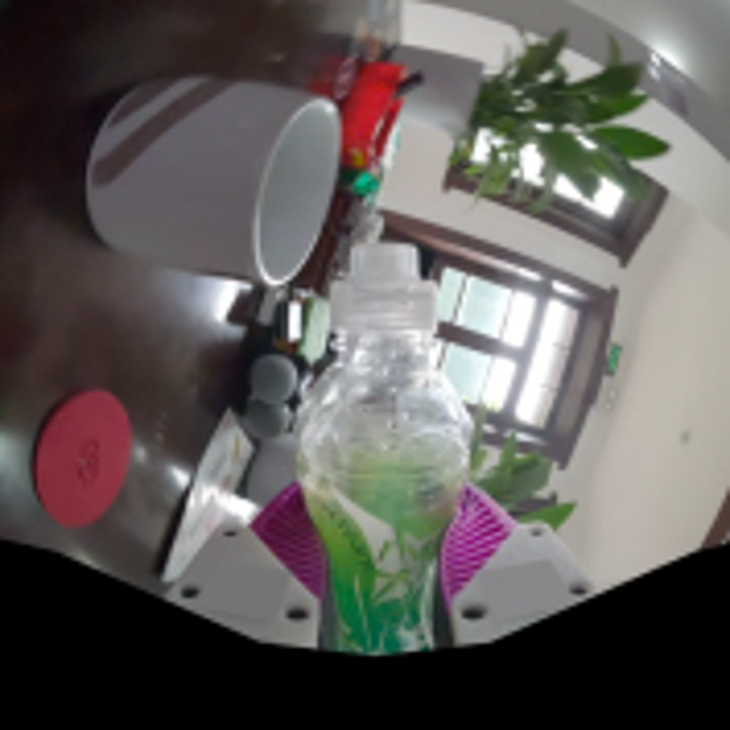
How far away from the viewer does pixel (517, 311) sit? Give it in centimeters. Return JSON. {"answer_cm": 344.5}
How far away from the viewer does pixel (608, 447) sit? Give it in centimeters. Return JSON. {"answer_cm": 296.8}
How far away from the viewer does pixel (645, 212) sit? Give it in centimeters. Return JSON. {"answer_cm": 238.2}
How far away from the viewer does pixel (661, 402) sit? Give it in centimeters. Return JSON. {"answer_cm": 230.2}
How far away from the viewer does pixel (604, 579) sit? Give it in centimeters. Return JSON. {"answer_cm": 217.1}
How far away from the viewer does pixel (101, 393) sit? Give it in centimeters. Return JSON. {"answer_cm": 15.7}
